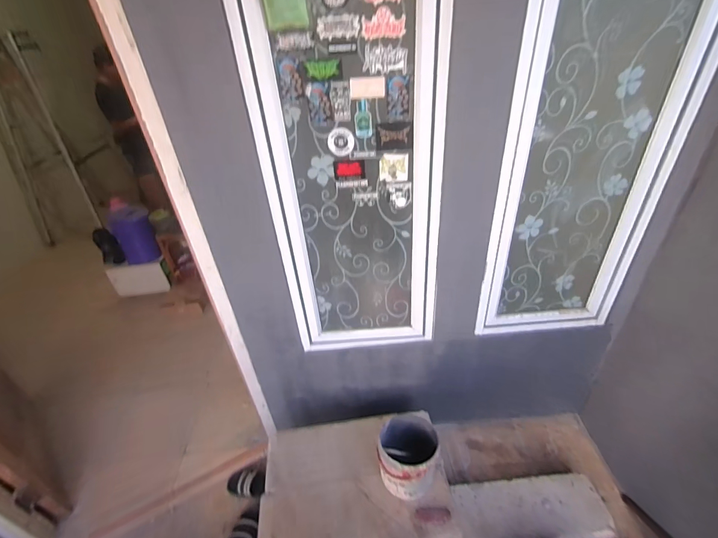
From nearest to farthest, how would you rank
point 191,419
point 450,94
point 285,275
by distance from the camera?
point 450,94
point 285,275
point 191,419

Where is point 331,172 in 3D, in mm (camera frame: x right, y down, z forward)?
(-78, -276, 1021)

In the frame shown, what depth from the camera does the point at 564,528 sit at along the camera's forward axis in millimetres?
1313

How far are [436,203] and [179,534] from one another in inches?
64.68

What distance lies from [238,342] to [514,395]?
126.6cm

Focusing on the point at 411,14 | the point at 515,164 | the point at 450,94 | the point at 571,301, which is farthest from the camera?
the point at 571,301

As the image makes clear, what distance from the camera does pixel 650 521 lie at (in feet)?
4.52

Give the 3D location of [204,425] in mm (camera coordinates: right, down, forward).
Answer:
(-749, 758, 1737)

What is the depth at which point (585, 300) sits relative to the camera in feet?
4.46

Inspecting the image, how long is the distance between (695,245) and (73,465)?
2626 mm

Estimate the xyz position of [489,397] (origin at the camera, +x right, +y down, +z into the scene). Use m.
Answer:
(0.608, 0.599, 1.670)

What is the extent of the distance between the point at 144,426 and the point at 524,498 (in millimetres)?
1758

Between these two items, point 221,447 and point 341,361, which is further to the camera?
point 221,447

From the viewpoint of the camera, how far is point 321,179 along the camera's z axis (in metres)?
1.04

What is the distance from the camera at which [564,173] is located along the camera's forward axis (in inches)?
42.14

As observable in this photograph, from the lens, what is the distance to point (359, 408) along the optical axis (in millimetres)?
1606

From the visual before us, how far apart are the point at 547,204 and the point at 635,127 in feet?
0.96

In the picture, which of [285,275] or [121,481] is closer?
[285,275]

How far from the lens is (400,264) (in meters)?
1.22

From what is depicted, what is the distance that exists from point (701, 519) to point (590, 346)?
647 millimetres

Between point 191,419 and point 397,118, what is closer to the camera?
point 397,118

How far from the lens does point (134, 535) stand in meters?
1.46

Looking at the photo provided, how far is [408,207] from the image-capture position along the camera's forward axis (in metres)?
1.09
